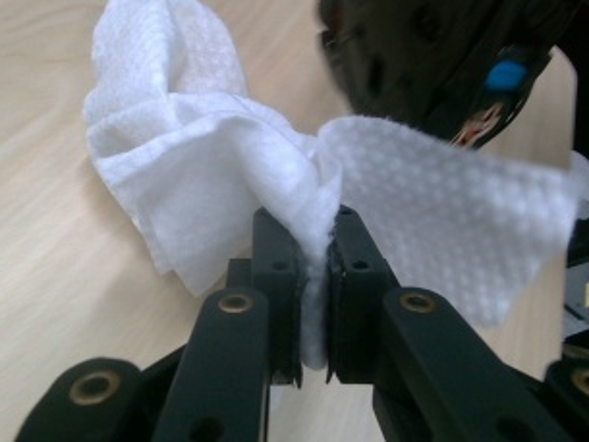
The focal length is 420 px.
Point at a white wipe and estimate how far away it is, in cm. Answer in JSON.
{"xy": [201, 157], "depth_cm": 9.2}
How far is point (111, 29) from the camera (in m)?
0.115
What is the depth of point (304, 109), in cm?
19.3
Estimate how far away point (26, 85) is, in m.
0.144
